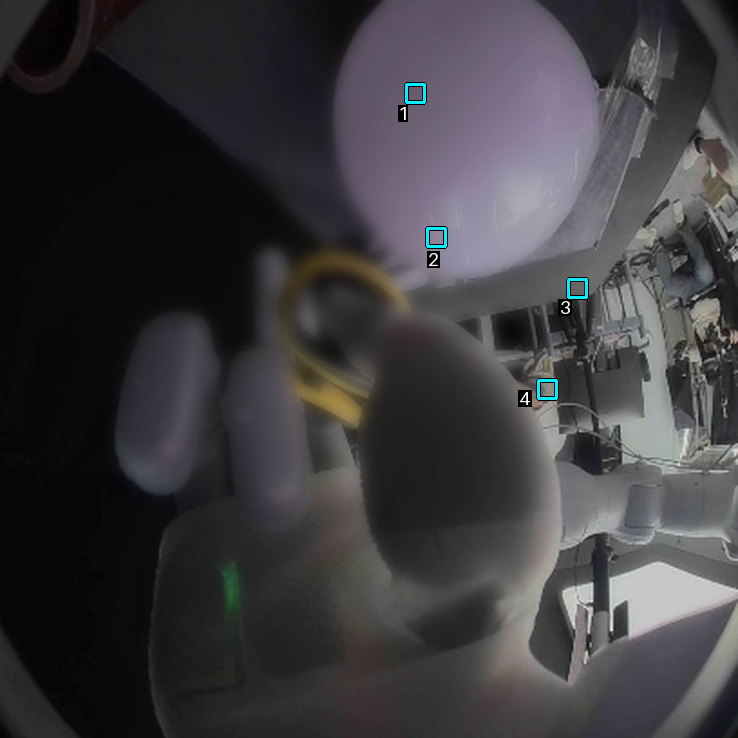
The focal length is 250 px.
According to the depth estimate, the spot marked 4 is 138.0cm from the camera.
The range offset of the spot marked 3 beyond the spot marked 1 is 40.7cm.
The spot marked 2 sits 11.9cm from the camera.
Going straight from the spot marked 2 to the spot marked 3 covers 63.1cm.
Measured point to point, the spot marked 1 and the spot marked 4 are 176.6cm apart.
